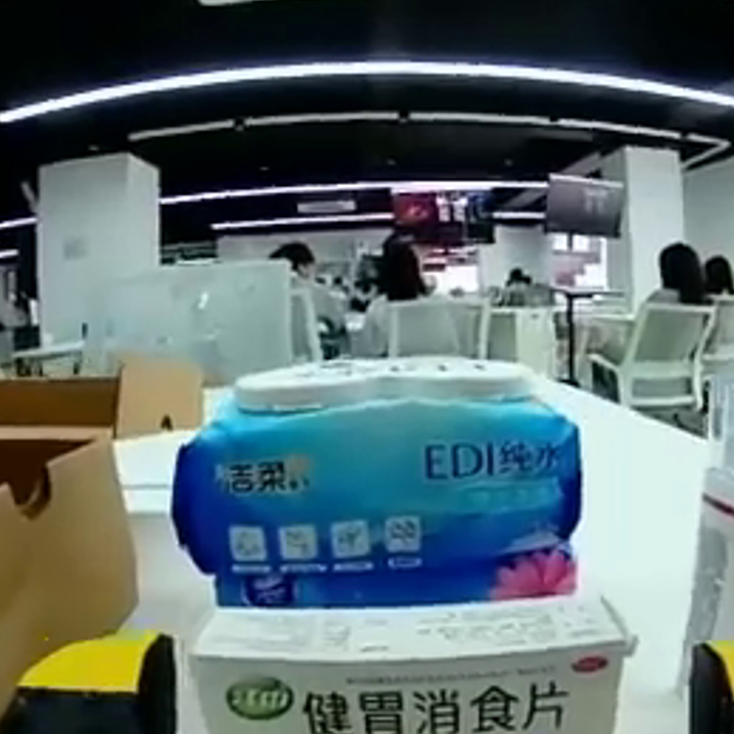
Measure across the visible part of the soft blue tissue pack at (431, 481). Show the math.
True span ≈ 13.8 cm
Opposite edges: (173, 490), (581, 476)
Span in the image = √((581 − 173)² + (490 − 476)²) = 408 px
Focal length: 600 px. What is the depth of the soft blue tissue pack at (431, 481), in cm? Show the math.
Depth = focal length × true span ÷ span in the image = 600 × 13.8 ÷ 408 = 20.3 cm
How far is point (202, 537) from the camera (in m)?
0.19
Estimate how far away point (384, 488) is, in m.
0.20
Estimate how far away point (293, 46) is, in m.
3.25
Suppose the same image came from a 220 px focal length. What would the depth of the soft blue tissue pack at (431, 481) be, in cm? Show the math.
Depth = focal length × true span ÷ span in the image = 220 × 13.8 ÷ 408 = 7.4 cm
